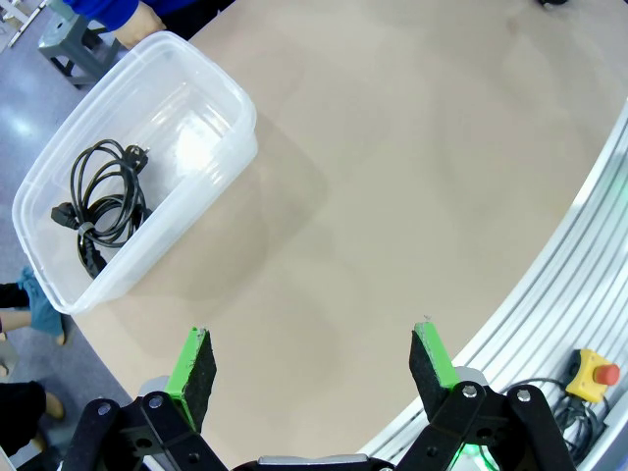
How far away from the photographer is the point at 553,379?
0.503 m

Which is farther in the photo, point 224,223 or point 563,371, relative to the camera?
point 563,371

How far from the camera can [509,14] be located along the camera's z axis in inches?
17.16

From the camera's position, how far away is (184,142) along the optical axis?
0.459 meters

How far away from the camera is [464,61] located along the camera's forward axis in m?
0.435

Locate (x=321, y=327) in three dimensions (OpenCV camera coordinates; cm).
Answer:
(1.0, 10.2, 41.9)

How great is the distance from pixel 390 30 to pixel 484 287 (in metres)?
0.384

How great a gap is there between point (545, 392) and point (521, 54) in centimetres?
57.3

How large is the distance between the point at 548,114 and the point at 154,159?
572 mm

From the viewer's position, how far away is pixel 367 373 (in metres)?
0.406

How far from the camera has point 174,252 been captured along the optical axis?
0.448 m

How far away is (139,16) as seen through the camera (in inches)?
20.97

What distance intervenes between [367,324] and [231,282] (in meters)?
0.176

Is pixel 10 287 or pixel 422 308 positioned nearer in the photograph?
pixel 422 308

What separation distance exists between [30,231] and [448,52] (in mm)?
640

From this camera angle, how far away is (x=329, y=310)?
420 millimetres

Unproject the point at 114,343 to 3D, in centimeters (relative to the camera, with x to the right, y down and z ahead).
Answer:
(-28.8, 14.8, 44.5)

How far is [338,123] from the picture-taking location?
1.457 feet

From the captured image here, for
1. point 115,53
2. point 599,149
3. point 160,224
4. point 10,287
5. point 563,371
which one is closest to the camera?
point 160,224

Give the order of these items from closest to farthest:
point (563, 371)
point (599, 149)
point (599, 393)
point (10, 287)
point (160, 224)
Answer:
point (160, 224), point (599, 149), point (599, 393), point (563, 371), point (10, 287)

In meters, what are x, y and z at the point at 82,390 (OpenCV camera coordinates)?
(-1.130, 0.727, 1.381)

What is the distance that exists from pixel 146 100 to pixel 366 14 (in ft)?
1.144

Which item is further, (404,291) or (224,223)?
(224,223)
